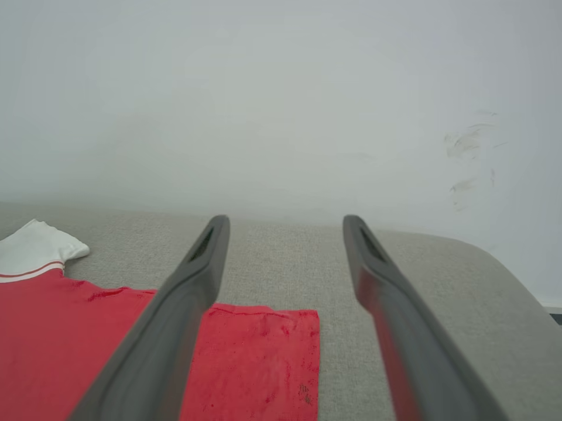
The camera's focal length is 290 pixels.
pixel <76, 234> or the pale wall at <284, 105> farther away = pale wall at <284, 105>
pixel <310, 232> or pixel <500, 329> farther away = pixel <310, 232>
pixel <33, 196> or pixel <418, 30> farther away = pixel <33, 196>
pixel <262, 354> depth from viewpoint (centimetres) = 24.4
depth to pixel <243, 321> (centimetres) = 27.0
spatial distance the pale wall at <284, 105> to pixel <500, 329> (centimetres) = 45.8
